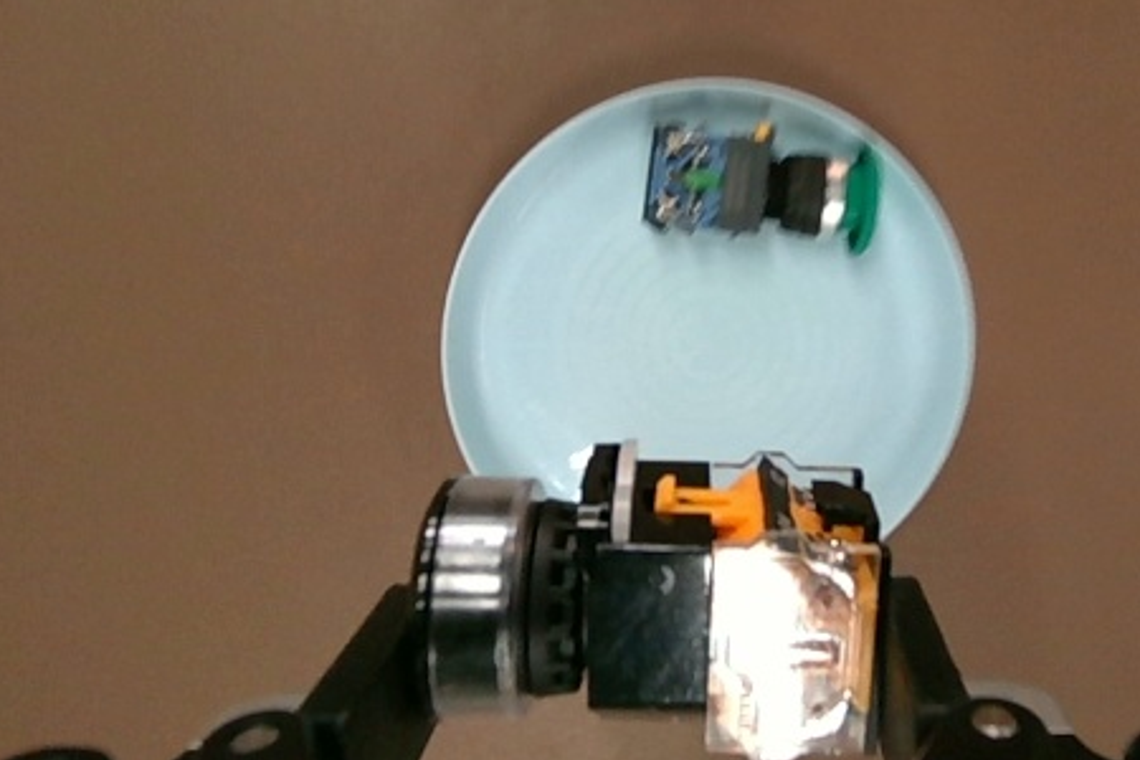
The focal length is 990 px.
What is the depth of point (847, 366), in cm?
36.0
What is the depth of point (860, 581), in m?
0.140
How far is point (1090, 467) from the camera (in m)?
0.375
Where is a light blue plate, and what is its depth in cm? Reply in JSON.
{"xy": [713, 345], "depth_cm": 35.5}
